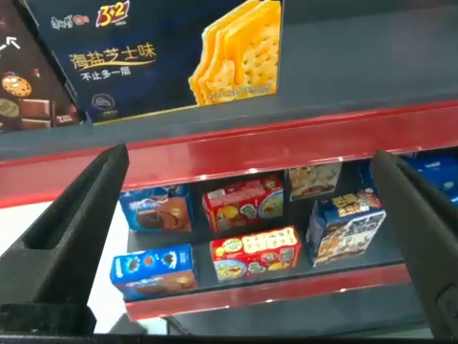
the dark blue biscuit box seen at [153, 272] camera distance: 50 cm
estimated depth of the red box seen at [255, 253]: 52 cm
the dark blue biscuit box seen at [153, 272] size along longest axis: 14 cm
